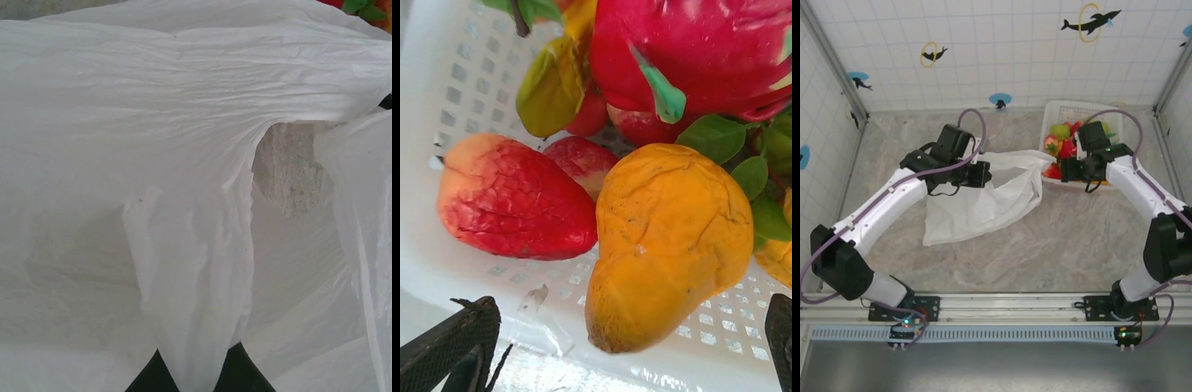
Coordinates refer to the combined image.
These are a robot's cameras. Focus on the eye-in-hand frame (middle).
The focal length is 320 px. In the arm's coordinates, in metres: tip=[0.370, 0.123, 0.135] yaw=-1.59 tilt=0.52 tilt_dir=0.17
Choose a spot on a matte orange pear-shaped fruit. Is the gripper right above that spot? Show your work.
Matte orange pear-shaped fruit: at (672, 245)
Going straight down, the gripper lands at: (632, 313)
Gap right in the picture ≈ 0.012 m
Gap up in the picture ≈ 0.019 m
Picture right, in the arm's axes = (cos(yaw), sin(yaw)) = (cos(-1.59), sin(-1.59)) = (-0.019, -1.000)
Picture up, in the arm's axes = (-sin(yaw), cos(yaw)) = (1.000, -0.019)
Move = gap right × picture right + gap up × picture up = 0.012 × (-0.019, -1.000) + 0.019 × (1.000, -0.019) = (0.019, -0.012) m
New position = tip + move = (0.370, 0.123) + (0.019, -0.012) = (0.389, 0.111) m
Distance to move = √(0.019² + (-0.012)²) = 0.022 m
Lined up (within 0.02 m)? 0.022 ≥ 0.02, so no
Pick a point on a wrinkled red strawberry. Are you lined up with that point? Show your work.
Wrinkled red strawberry: at (517, 200)
Going straight down, the gripper lands at: (632, 313)
Gap right in the picture ≈ -0.050 m
Gap up in the picture ≈ 0.035 m
Picture right, in the arm's axes = (cos(yaw), sin(yaw)) = (cos(-1.59), sin(-1.59)) = (-0.019, -1.000)
Picture up, in the arm's axes = (-sin(yaw), cos(yaw)) = (1.000, -0.019)
Move = gap right × picture right + gap up × picture up = -0.050 × (-0.019, -1.000) + 0.035 × (1.000, -0.019) = (0.036, 0.049) m
New position = tip + move = (0.370, 0.123) + (0.036, 0.049) = (0.406, 0.172) m
Distance to move = √(0.036² + 0.049²) = 0.061 m
Lined up (within 0.02 m)? 0.061 ≥ 0.02, so no
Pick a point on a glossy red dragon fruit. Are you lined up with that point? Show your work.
Glossy red dragon fruit: at (712, 49)
Going straight down, the gripper lands at: (632, 313)
Gap right in the picture ≈ 0.024 m
Gap up in the picture ≈ 0.079 m
Picture right, in the arm's axes = (cos(yaw), sin(yaw)) = (cos(-1.59), sin(-1.59)) = (-0.019, -1.000)
Picture up, in the arm's axes = (-sin(yaw), cos(yaw)) = (1.000, -0.019)
Move = gap right × picture right + gap up × picture up = 0.024 × (-0.019, -1.000) + 0.079 × (1.000, -0.019) = (0.079, -0.026) m
New position = tip + move = (0.370, 0.123) + (0.079, -0.026) = (0.449, 0.097) m
Distance to move = √(0.079² + (-0.026)²) = 0.083 m
Lined up (within 0.02 m)? 0.083 ≥ 0.02, so no
